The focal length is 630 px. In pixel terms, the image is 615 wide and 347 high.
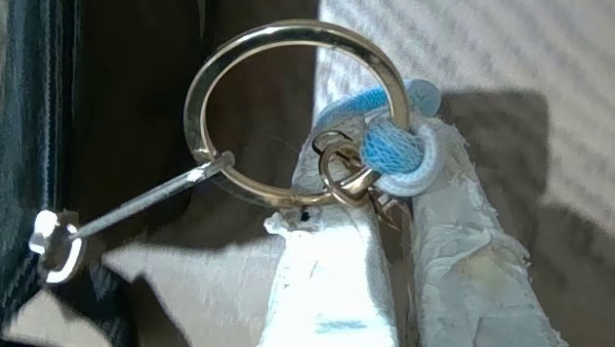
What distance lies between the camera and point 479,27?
270 millimetres

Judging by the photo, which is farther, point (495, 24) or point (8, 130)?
point (495, 24)

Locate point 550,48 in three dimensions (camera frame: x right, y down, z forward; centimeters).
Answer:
(10.5, -5.4, 27.0)

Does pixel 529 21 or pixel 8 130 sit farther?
pixel 529 21

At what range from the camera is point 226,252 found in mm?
284

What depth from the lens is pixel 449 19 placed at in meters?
0.271

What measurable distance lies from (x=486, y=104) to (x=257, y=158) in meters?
0.103

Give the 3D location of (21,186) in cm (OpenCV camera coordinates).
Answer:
(-5.1, 0.2, 11.5)

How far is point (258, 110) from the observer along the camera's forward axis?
0.276 m

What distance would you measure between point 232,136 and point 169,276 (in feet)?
0.228

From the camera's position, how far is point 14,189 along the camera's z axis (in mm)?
114

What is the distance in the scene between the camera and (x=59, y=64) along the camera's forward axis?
11.5 centimetres

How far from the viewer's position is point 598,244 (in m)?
0.276

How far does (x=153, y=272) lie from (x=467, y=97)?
159mm

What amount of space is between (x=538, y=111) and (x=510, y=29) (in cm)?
3.8

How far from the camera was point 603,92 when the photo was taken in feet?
0.888

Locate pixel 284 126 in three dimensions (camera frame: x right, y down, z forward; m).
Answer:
(-0.010, -0.020, 0.275)

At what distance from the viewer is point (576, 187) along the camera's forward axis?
27.5 cm

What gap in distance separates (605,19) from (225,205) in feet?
0.605
